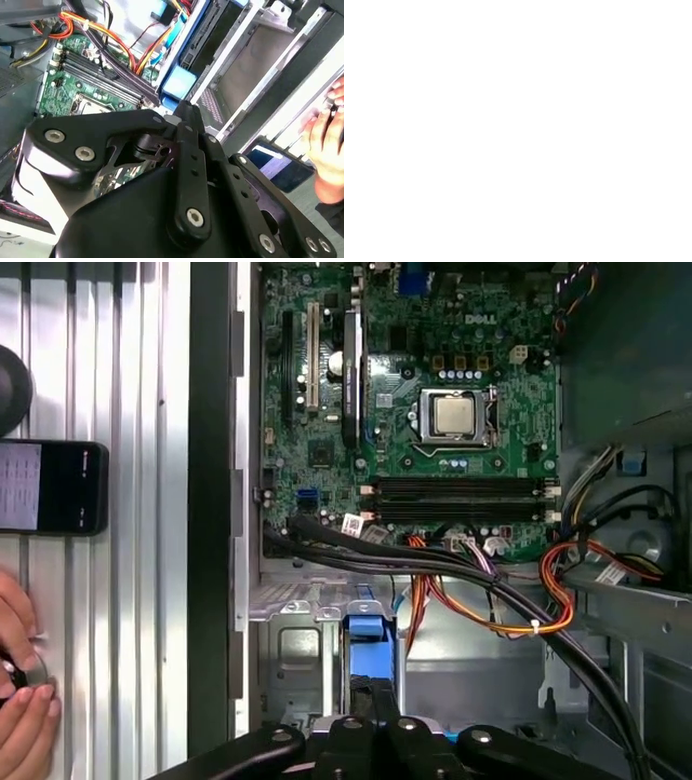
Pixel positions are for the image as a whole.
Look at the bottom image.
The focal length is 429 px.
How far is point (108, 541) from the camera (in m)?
0.36
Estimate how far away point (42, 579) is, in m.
0.36
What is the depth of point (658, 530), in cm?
36.0
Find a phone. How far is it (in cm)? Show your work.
Position in the image: (49, 486)
Opposite edges: (52, 535), (54, 440)
Span in pixels = √((54 - 52)² + (535 - 440)²) = 95 px
True span ≈ 7.9 cm
Distance = focal length · true span / span in pixels = 429 · 7.9 / 95 = 35.7 cm
